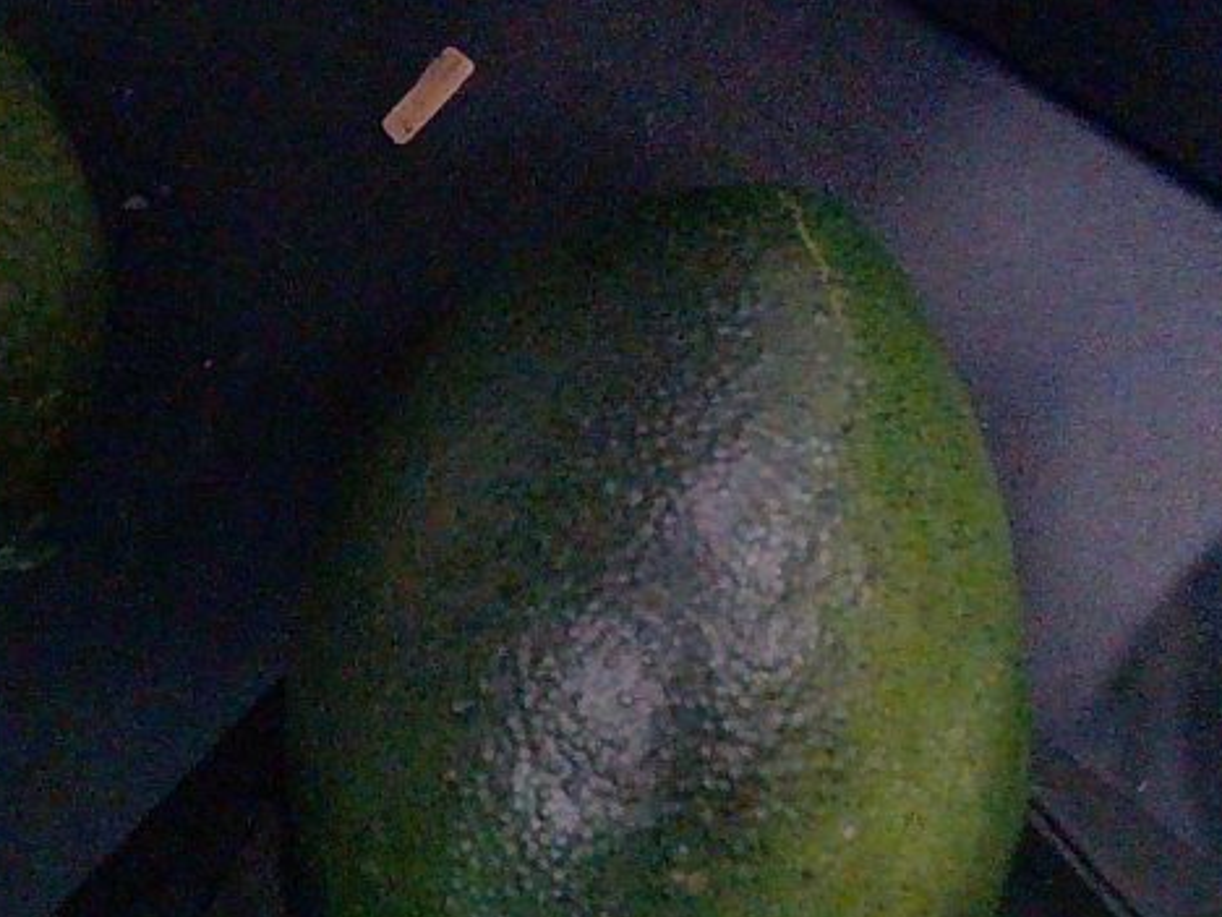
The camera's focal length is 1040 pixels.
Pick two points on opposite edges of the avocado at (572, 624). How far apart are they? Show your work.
Actual span ≈ 4.9 cm
Edge pixels: (309, 624), (1019, 624)
Apparent span = 1019 - 309 = 710 px
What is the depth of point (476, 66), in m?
0.114
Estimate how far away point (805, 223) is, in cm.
7.0
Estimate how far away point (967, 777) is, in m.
0.066
